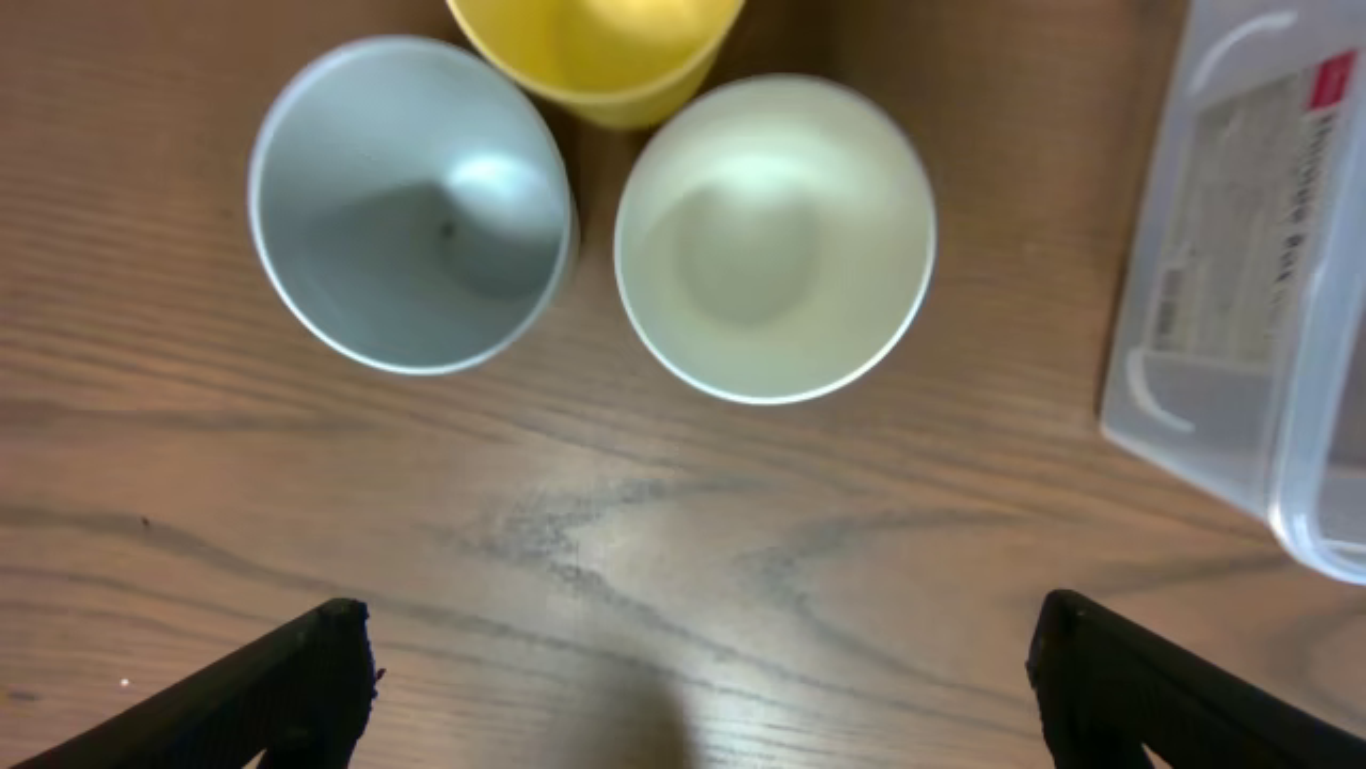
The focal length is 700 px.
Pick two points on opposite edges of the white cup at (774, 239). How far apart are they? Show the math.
Real span ≈ 7.8 cm
Opposite edges: (774, 75), (774, 402)
Apparent span = 402 − 75 = 327 px
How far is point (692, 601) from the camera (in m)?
0.269
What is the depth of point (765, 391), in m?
0.174
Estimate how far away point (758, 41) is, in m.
0.237
